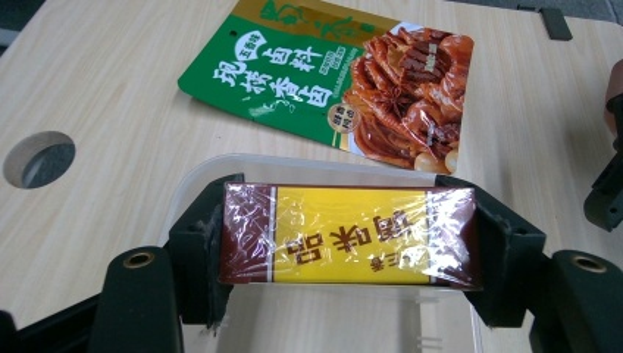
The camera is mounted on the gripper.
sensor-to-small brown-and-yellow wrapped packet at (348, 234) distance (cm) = 7.4
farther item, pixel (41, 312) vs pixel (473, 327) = pixel (41, 312)
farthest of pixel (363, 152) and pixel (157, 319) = pixel (363, 152)
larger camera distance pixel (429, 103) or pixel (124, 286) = pixel (429, 103)
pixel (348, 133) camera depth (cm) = 24.9
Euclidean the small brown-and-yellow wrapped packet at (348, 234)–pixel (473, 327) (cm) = 11.2
